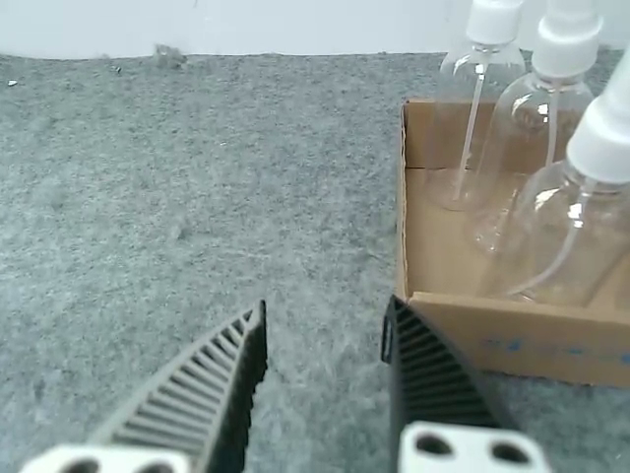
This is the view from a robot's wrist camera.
Tell me the distance between the camera and the point at (231, 263). Measure in cm. Round it. Return JSON.
Answer: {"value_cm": 30}
Estimate the distance from the camera to the point at (287, 177). Measure in cm. Round it. Return JSON.
Answer: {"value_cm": 36}
Guess how far the point at (15, 231) is from the lens. Measure in cm. Round it. Return JSON.
Answer: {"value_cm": 34}
Camera-wise, the point at (275, 66) or the point at (362, 159), which is closer? Return JSON.
Answer: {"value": "point at (362, 159)"}
Straight-line distance, the point at (231, 263) to the point at (15, 231) in cm? Round it. Return JSON.
Answer: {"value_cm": 17}
In three-dimensional space, how far apart are the point at (275, 66) and the point at (94, 76) in cm? Round it. Return JSON.
Answer: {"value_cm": 19}
